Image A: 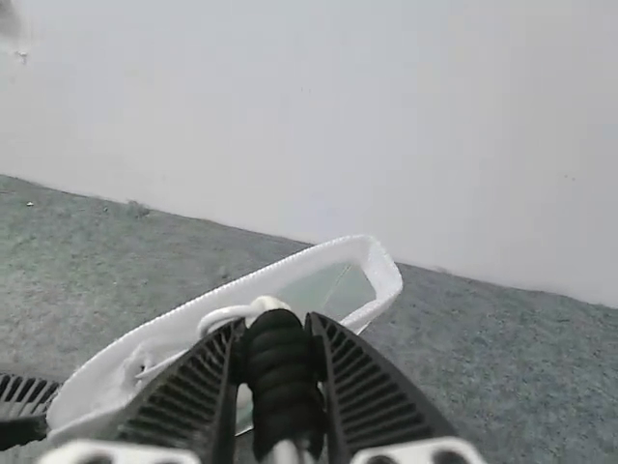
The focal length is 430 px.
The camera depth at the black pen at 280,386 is ten centimetres.
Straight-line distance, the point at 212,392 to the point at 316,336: three centimetres.
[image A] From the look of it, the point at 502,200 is forty-four centimetres from the camera.
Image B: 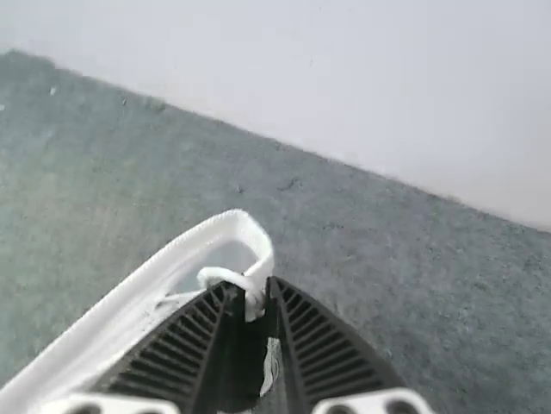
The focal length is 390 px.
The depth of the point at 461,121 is thirty-eight centimetres.
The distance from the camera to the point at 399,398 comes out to seven centimetres.
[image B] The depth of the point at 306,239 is forty centimetres.
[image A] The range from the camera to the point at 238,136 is forty-nine centimetres.
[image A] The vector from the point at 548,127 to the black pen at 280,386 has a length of thirty-nine centimetres.
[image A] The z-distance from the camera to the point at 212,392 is nine centimetres.
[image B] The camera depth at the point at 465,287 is thirty-seven centimetres.
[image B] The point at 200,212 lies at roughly forty-two centimetres from the camera.
